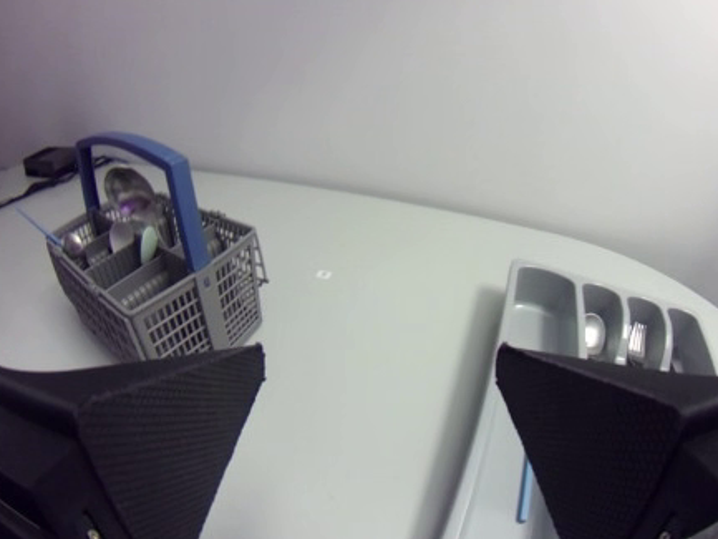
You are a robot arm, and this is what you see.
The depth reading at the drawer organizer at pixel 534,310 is 44 cm.
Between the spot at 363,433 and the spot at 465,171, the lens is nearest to the spot at 363,433.
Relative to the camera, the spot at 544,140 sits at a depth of 56 cm.
